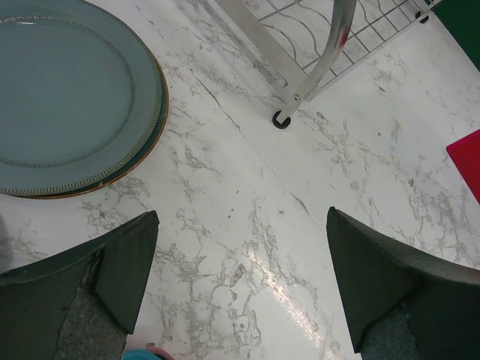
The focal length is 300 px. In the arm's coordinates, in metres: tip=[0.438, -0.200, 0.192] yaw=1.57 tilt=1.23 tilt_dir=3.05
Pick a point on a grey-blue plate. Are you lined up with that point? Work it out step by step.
Grey-blue plate: at (80, 79)
Going straight down, the gripper lands at: (204, 254)
Offset right in the picture ~ -0.141 m
Offset up in the picture ~ 0.173 m
Picture right, in the arm's axes = (cos(yaw), sin(yaw)) = (cos(1.57), sin(1.57)) = (0.001, 1.000)
Picture up, in the arm's axes = (-sin(yaw), cos(yaw)) = (-1.000, 0.001)
Move = offset right * picture right + offset up * picture up = -0.141 * (0.001, 1.000) + 0.173 * (-1.000, 0.001) = (-0.173, -0.141) m
Goal = tip + move = (0.438, -0.200) + (-0.173, -0.141) = (0.265, -0.341) m
Length of the move = sqrt((-0.173)**2 + (-0.141)**2) = 0.223 m
Lined up (within 0.02 m)? 0.223 >= 0.02, so no
